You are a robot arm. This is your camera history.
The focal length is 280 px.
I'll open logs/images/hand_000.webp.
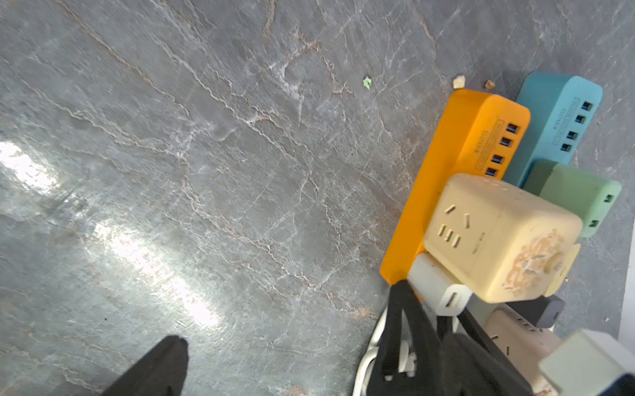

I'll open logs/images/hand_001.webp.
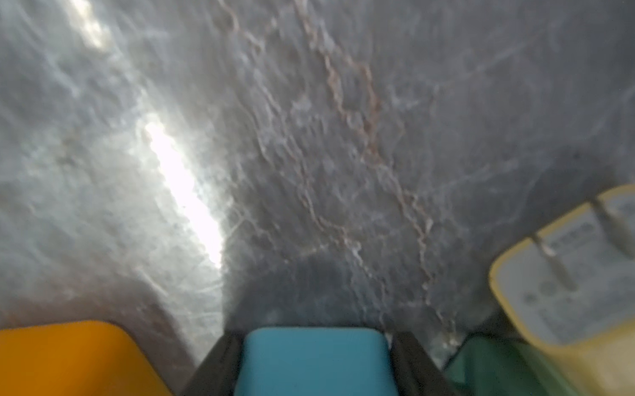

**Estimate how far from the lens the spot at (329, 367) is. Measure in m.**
0.086

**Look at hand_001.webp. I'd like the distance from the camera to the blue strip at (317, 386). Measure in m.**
0.082

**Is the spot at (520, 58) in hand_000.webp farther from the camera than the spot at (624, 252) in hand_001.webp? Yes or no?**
Yes.

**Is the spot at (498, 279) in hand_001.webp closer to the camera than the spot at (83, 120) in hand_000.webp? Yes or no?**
Yes.

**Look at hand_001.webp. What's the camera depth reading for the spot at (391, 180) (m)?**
0.069

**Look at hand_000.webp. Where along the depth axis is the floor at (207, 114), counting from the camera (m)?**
0.160

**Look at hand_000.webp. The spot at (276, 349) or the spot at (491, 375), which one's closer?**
spot at (491, 375)

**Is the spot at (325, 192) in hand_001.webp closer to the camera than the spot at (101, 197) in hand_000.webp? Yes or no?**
Yes.

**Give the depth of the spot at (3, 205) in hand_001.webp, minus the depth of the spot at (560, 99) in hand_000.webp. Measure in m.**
-0.146

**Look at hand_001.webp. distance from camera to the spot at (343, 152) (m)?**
0.064

